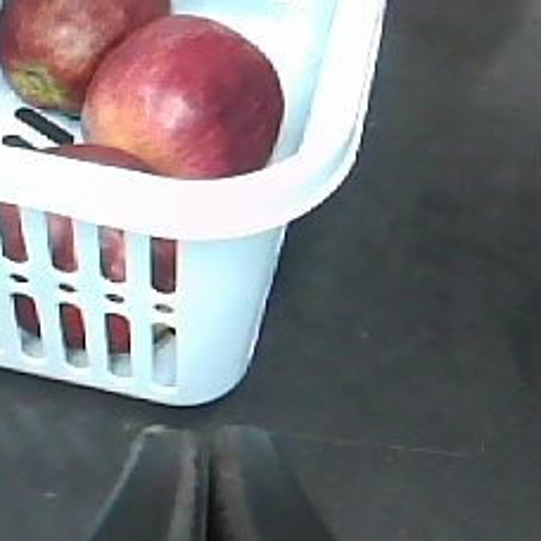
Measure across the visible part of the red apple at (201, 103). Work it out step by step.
True size ≈ 7.5 cm
Opposite edges: (106, 57), (275, 139)
Apparent size = sqrt((275 - 106)^2 + (139 - 57)^2) = 188 px
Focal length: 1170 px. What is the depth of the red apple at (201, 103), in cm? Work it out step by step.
Depth = focal length * true size / apparent size = 1170 * 7.5 / 188 = 46.7 cm
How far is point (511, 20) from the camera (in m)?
0.60
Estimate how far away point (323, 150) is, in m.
0.32
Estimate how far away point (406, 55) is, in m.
0.58
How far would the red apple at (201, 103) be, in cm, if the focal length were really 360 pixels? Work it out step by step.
Depth = focal length * true size / apparent size = 360 * 7.5 / 188 = 14.4 cm
